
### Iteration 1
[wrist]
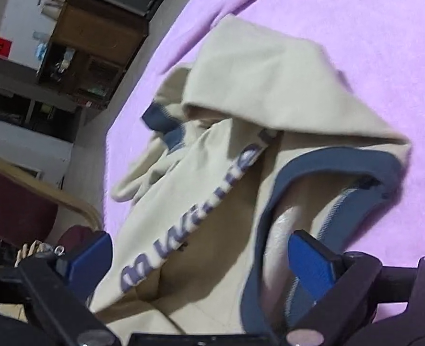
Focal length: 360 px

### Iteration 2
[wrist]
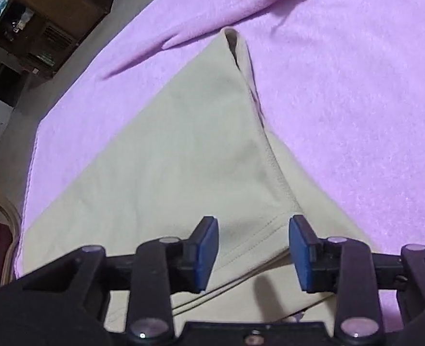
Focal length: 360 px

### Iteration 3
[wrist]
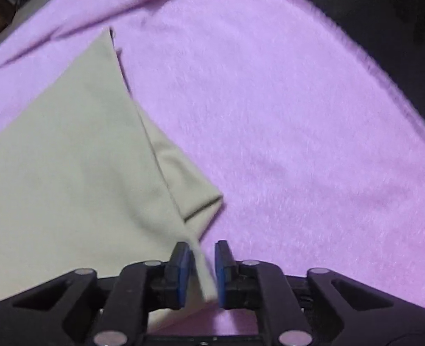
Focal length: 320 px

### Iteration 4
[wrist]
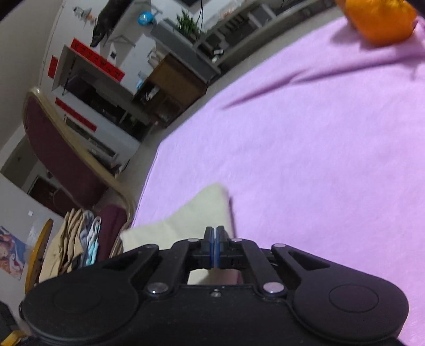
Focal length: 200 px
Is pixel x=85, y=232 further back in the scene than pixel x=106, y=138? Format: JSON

{"result": false}

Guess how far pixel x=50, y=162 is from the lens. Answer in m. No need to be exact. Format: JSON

{"result_m": 0.6}

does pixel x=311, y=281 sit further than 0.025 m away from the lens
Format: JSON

{"result": true}

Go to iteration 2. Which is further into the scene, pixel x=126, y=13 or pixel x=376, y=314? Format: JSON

{"result": "pixel x=126, y=13"}

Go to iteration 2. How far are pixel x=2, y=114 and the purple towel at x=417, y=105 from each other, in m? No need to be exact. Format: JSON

{"result_m": 4.2}

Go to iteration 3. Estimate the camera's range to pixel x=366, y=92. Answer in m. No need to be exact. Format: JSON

{"result_m": 0.2}

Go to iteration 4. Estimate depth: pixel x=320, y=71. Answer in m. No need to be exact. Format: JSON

{"result_m": 0.2}

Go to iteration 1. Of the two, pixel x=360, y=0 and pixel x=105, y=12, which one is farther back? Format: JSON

{"result": "pixel x=105, y=12"}

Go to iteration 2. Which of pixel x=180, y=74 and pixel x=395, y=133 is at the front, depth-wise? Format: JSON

{"result": "pixel x=395, y=133"}

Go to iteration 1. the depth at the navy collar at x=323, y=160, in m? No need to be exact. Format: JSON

{"result_m": 0.2}

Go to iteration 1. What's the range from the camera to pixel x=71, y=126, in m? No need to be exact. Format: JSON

{"result_m": 4.2}

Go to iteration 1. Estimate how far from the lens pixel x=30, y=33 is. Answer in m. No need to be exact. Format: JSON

{"result_m": 2.6}

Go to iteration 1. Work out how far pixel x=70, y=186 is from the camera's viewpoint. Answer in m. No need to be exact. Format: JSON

{"result_m": 3.6}

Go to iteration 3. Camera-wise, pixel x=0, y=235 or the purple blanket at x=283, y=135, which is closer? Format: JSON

{"result": "purple blanket at x=283, y=135"}

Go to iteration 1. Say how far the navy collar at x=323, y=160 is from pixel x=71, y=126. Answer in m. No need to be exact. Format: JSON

{"result_m": 4.4}

